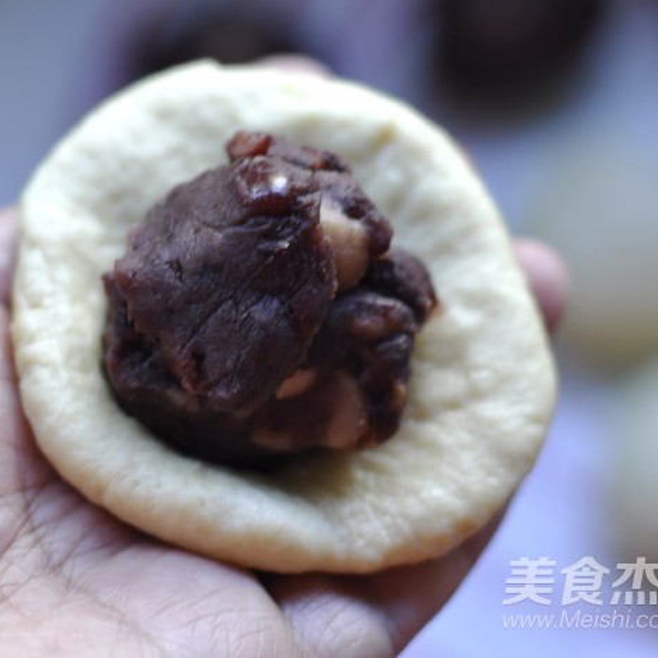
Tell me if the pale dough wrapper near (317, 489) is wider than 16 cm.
no
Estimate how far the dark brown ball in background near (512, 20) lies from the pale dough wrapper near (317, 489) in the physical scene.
15.3 cm
